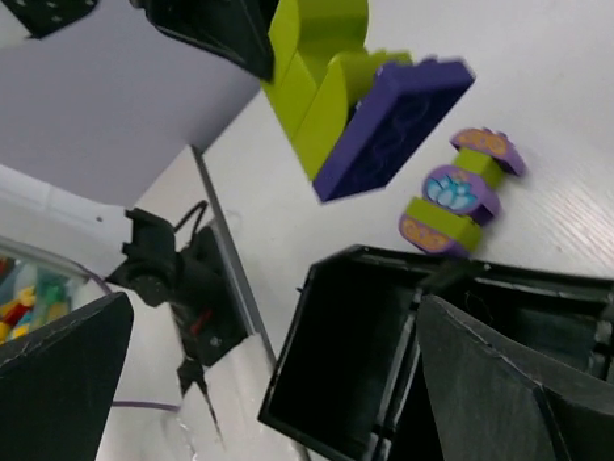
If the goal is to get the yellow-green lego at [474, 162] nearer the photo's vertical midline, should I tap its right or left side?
right
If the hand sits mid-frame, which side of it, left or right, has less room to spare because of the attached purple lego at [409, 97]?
right
